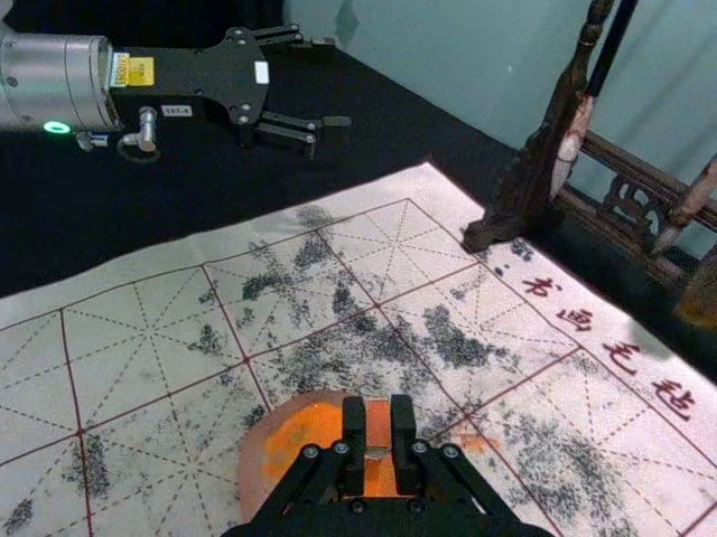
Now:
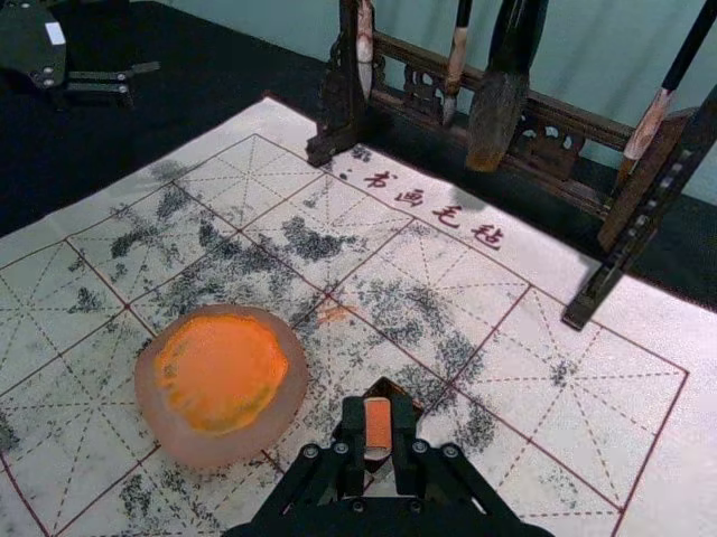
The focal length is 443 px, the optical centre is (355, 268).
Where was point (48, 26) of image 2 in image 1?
[257, 64]
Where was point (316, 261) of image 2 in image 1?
[457, 367]
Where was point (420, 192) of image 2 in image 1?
[588, 315]
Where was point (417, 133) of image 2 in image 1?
[589, 242]
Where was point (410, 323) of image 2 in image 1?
[564, 488]
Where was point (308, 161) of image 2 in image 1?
[462, 244]
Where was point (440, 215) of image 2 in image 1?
[612, 352]
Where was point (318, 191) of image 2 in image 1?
[469, 282]
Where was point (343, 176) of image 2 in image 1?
[498, 271]
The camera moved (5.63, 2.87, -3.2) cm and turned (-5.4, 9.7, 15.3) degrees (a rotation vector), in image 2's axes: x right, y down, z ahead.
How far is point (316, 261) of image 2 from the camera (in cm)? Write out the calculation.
Same point in image 1: (457, 367)
Lens distortion: small
With the camera's turn undone = (457, 367) rotated by (5.4, -9.7, -15.3) degrees = (396, 303)
Shift in x = 396 - 316 = 80 px
Pixels from centre = 396 - 355 = 41 px
Depth = (focal length × move right - pixels from centre × move ahead) / shift = (443 × 5.63 - 41 × (-3.2)) / 80 = (2494.09 - (-131.2)) / 80 = 2625.29 / 80 = 32.8 cm
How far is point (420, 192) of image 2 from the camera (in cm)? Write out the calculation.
Same point in image 1: (588, 315)
Lens distortion: small
With the camera's turn undone = (588, 315) rotated by (5.4, -9.7, -15.3) degrees = (499, 223)
Shift in x = 499 - 420 = 79 px
Pixels from centre = 499 - 355 = 144 px
Depth = (focal length × move right - pixels from centre × move ahead) / shift = (443 × 5.63 - 144 × (-3.2)) / 79 = (2494.09 - (-460.8)) / 79 = 2954.89 / 79 = 37.4 cm
